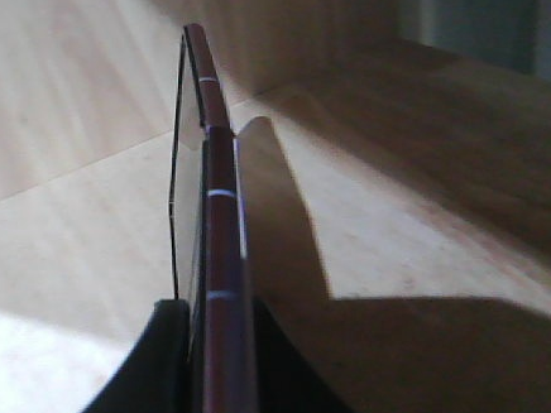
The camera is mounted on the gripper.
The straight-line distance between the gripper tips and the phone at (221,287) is 1.3 inches.
